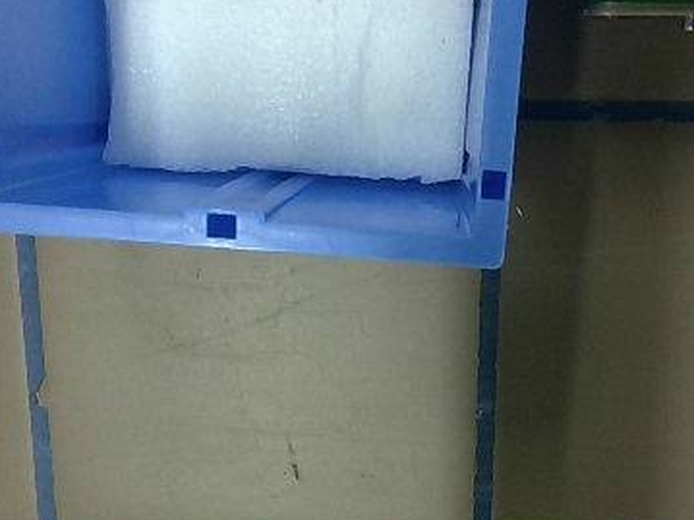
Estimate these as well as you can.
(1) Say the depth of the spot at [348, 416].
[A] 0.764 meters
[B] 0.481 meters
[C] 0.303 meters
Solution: B
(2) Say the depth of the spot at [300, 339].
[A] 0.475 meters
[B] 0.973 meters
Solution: A
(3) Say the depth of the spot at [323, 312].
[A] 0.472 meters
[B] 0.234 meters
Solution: A
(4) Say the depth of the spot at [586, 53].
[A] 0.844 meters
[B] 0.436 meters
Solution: B
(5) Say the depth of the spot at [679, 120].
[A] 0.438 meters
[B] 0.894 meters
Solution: A
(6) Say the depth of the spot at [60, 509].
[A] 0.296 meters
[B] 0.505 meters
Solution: B
